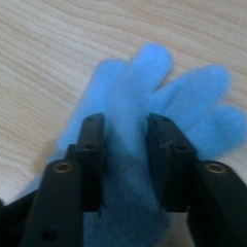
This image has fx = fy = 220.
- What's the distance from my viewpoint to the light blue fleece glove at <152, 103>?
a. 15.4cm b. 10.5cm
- b
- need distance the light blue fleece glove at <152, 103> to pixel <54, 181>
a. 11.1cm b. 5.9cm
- b
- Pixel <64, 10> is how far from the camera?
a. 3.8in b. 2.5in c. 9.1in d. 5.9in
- d
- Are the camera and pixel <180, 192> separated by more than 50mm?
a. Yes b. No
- a
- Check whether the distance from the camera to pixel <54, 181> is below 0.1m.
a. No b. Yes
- b
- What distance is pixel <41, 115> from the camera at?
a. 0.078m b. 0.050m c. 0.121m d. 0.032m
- c
